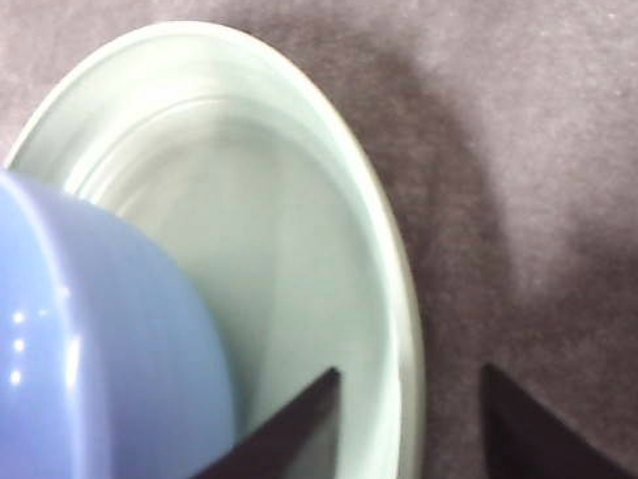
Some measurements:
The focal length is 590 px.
**Question:** How far does the bowl @ (85, 378) sit to either side of the jaws?
**Answer:** It's 56 millimeters to the left.

**Question:** How does the arm need to move the fingertips, in the gripper frame, to reach the plate @ (281, 233)?
**Answer:** It's 35 millimeters to the left, 18 millimeters up and 45 millimeters forward.

**Question:** Which direction, up or down in its own view, must the hand go to point right at the bowl @ (85, 378)?
**Answer:** Up, in the camera frame.

